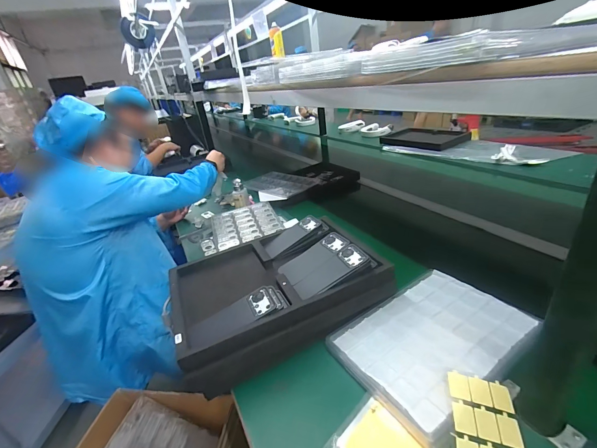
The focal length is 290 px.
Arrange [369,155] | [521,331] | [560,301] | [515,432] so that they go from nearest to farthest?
1. [560,301]
2. [515,432]
3. [521,331]
4. [369,155]

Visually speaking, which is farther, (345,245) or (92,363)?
(92,363)

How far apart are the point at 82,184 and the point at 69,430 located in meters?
1.113

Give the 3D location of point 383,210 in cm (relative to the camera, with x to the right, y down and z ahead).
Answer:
(38.7, -6.0, 132.5)

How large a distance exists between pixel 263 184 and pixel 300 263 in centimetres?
76.8

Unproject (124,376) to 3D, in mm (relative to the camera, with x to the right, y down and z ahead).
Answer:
(-564, 494, 945)

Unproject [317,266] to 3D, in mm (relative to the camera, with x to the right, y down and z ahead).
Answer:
(40, 90, 617)

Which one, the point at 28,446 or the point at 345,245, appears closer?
the point at 345,245

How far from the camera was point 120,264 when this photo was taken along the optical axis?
90.4 cm

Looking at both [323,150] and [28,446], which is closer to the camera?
[28,446]

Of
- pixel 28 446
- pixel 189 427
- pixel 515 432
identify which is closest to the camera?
pixel 515 432

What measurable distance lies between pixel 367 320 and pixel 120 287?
0.770 m

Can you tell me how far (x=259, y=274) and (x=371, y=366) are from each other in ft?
0.998

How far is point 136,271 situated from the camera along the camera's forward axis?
94.8cm

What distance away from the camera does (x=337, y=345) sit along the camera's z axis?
21.10 inches

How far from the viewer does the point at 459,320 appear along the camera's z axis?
545 millimetres

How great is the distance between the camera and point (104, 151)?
3.132 feet

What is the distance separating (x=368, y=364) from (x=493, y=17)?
0.946m

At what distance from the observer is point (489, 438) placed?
37.8 cm

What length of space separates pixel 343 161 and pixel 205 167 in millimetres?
1300

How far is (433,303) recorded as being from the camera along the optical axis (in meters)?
0.597

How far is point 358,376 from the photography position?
19.14 inches

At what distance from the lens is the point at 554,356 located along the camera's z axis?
1.110ft
